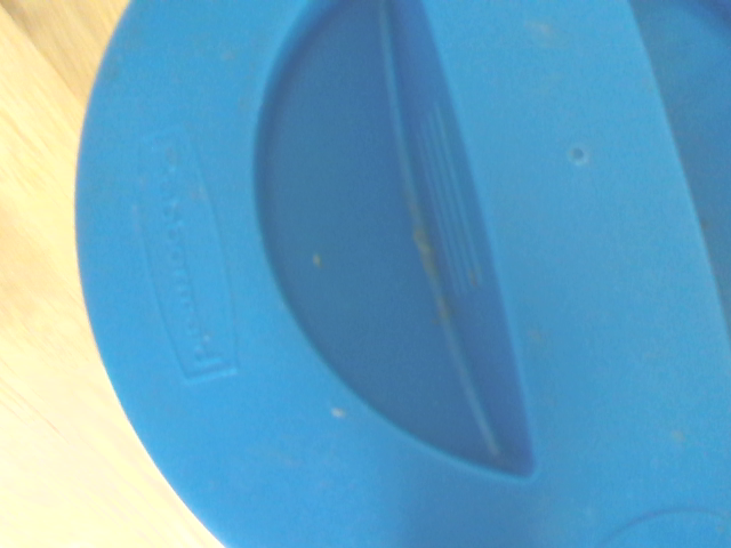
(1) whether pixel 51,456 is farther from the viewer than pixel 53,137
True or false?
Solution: true
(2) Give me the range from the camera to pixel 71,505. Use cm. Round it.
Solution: 43 cm
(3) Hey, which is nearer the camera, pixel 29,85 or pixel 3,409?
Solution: pixel 29,85
